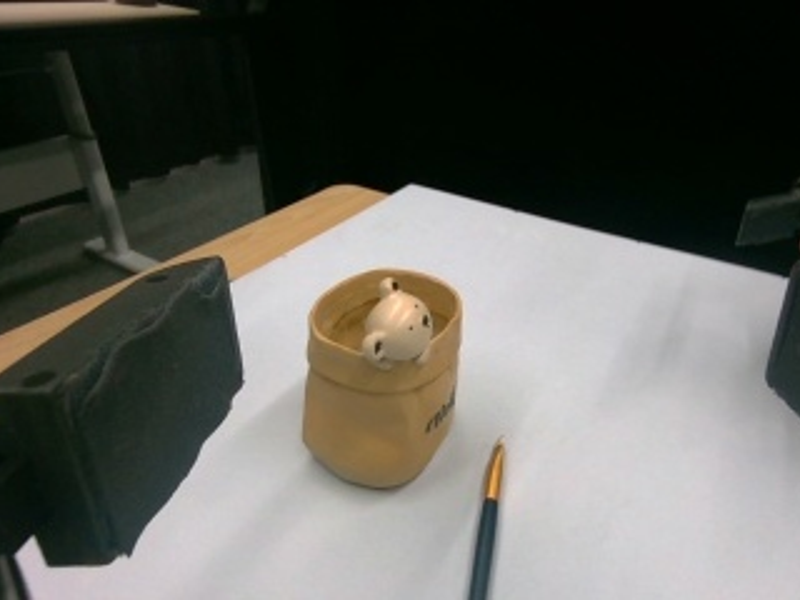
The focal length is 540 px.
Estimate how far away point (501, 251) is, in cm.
48.7
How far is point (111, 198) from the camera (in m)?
1.543
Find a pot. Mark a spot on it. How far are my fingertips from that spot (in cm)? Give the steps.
Where the fingertips would meet: at (514, 331), depth ≈ 11.2 cm
Pot: at (381, 381), depth ≈ 23.0 cm
Forward = object depth - fingertip depth = 23.0 - 11.2 = 11.8 cm
Right of the fingertips ≈ -4.5 cm
Down from the fingertips ≈ 2.8 cm
Total distance = √(forward² + right² + down²) = √(11.8² + (-4.5)² + 2.8²) = 12.9 cm
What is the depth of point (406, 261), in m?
0.460
